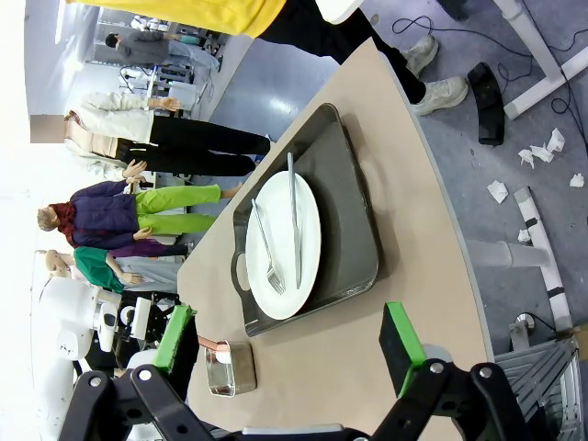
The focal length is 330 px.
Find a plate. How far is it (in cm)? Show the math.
Pixel: (272, 199)
Edges: (277, 319), (288, 177)
Span in the image = √((288 − 277)² + (319 − 177)²) = 142 px
Real span ≈ 25.0 cm
Distance = focal length × real span ÷ span in the image = 330 × 25.0 ÷ 142 = 58.1 cm
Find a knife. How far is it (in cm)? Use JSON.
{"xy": [290, 158], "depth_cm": 53.8}
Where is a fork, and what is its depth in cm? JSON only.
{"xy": [274, 279], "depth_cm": 60.1}
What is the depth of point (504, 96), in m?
1.052
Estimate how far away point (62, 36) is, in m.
3.184
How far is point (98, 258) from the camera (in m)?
2.244
